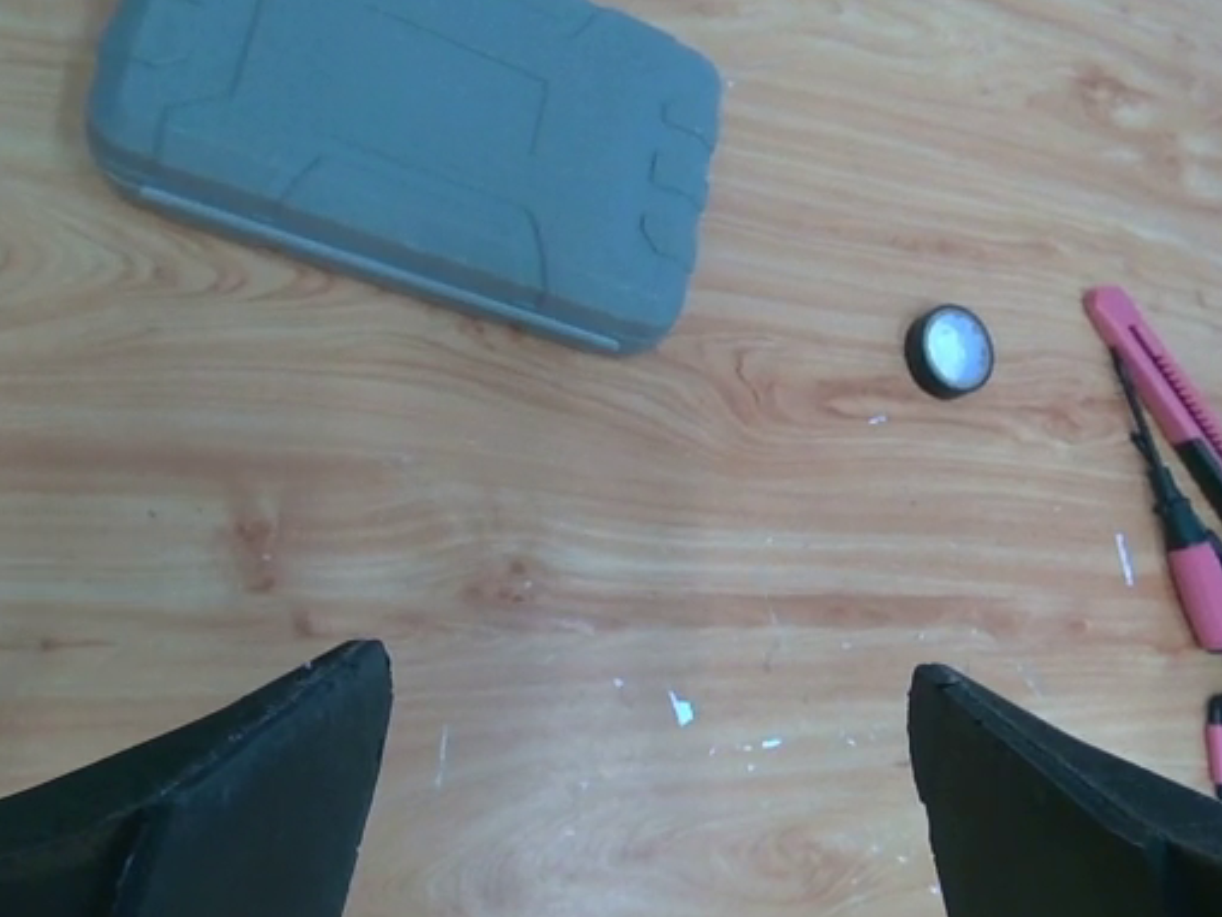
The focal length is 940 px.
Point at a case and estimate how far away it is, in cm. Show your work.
Location: (484, 143)
Edge pixels: (113, 17), (704, 207)
Size in pixels = sqrt((704 - 113)**2 + (207 - 17)**2) = 621 px
True size ~ 19.7 cm
Depth = focal length * true size / size in pixels = 940 * 19.7 / 621 = 29.8 cm
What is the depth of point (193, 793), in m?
0.087
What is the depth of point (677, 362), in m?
0.388
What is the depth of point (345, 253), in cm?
31.6
